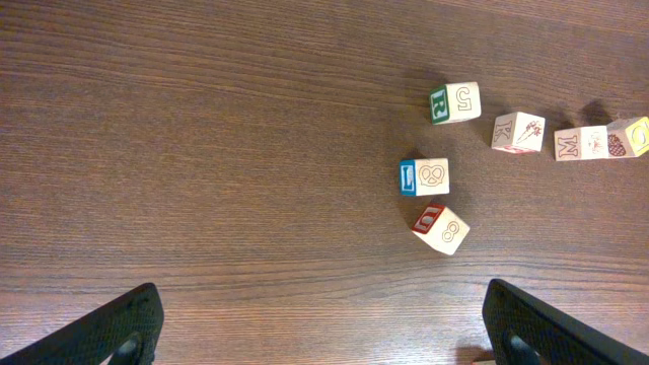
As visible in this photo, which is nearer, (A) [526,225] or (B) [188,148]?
(B) [188,148]

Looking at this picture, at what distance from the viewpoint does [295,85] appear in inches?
11.05

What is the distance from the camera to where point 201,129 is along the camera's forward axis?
0.266 meters

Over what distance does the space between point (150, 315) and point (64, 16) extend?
271mm

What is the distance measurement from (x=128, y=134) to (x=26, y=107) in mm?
71

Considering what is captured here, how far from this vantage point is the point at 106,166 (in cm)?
25.2

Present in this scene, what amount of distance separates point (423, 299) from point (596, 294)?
7.88 inches

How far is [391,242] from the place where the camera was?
0.979ft

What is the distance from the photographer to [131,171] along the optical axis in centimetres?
25.6

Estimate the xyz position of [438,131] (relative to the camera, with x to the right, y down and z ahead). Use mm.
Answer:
(105, -49, 307)

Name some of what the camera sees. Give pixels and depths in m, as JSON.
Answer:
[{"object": "red-faced block", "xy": [440, 229], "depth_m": 0.275}]

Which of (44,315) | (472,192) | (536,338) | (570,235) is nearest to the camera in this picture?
(536,338)

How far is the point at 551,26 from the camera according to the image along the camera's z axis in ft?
1.087

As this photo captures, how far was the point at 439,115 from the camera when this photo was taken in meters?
0.290

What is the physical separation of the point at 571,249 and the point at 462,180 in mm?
145

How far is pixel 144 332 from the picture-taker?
86 mm

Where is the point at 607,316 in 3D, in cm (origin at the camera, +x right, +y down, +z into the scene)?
(30.1, 14.2, 34.7)

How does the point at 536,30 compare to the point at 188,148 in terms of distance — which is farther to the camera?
the point at 536,30
